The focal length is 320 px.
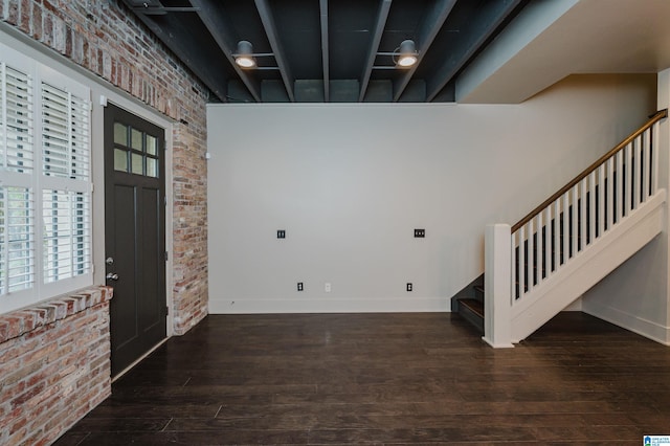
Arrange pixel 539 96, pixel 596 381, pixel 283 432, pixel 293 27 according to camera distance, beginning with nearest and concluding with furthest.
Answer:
1. pixel 283 432
2. pixel 596 381
3. pixel 293 27
4. pixel 539 96

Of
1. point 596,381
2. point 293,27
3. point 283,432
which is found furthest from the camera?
point 293,27

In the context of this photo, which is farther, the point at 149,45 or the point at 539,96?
the point at 539,96

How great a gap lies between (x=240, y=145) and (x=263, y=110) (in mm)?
567

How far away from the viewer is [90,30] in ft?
7.38

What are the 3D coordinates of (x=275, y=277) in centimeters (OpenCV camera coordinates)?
(-82, 76, 439)

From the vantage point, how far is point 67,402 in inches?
80.4

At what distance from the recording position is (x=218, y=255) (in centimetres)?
436

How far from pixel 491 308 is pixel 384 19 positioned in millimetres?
2930

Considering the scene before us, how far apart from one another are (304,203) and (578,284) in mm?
3304

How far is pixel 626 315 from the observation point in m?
3.76

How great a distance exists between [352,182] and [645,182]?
3.24 meters

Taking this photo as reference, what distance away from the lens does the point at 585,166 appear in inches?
170

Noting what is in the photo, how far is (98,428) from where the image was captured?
206 centimetres

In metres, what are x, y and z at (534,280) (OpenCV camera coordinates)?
(2.43, 0.69, 3.87)

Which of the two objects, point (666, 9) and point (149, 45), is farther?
point (149, 45)

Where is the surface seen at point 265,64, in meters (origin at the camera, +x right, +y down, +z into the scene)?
(-0.82, -1.87, 3.75)

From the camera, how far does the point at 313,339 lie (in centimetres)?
346

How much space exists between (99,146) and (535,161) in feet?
16.1

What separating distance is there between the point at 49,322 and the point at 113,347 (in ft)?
2.89

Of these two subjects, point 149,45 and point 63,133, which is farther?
point 149,45

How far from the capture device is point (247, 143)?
435 cm

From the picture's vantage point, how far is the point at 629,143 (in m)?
3.40
